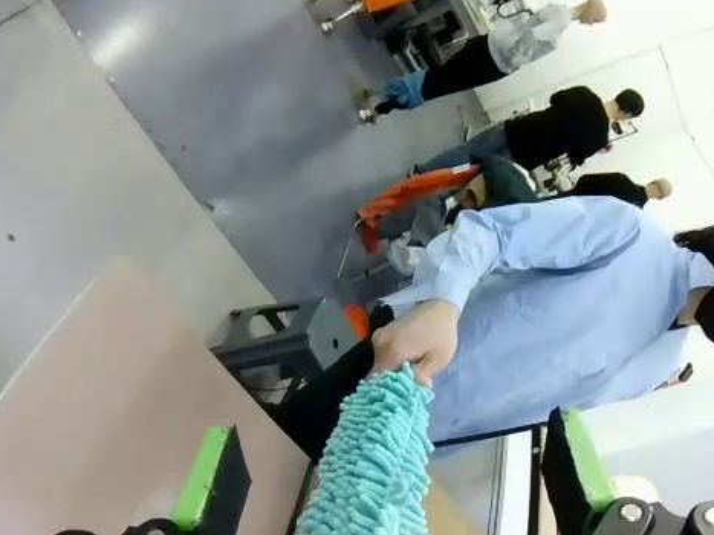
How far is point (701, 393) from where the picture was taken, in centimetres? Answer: About 191.0 cm from the camera.
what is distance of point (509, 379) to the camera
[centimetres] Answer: Close to 87.8 cm.
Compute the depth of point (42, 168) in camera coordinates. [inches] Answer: Its depth is about 55.5 in.
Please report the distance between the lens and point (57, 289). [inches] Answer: Point (57, 289) sits about 53.6 in away.
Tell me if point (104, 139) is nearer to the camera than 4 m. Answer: Yes
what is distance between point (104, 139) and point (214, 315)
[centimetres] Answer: Looks like 70.8 cm.
